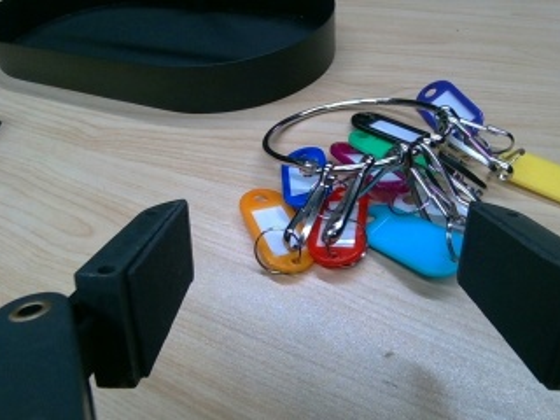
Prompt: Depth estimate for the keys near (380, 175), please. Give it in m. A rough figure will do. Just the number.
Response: 0.15

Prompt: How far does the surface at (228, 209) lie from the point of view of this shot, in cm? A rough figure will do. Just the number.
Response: 17

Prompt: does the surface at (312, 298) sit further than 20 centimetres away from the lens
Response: no

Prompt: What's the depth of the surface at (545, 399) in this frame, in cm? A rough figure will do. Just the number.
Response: 11

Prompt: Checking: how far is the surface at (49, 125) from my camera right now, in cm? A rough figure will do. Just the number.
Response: 24

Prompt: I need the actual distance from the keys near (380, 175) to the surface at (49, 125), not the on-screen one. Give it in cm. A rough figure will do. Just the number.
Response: 21

